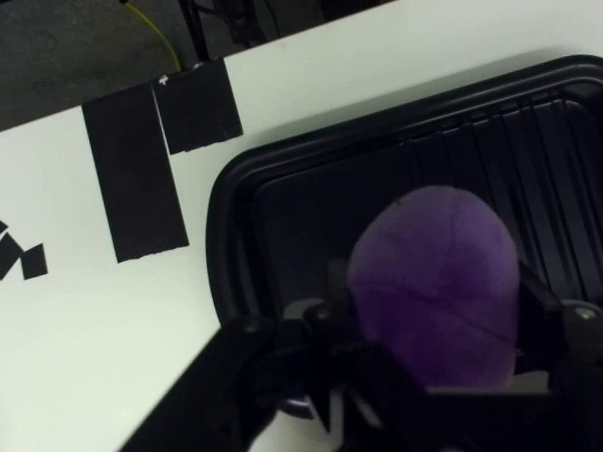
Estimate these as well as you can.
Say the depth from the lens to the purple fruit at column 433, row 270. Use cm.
about 14.0 cm
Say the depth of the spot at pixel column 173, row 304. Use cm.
about 30.1 cm
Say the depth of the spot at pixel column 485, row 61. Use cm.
about 26.3 cm
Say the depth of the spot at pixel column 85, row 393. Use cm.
about 31.2 cm
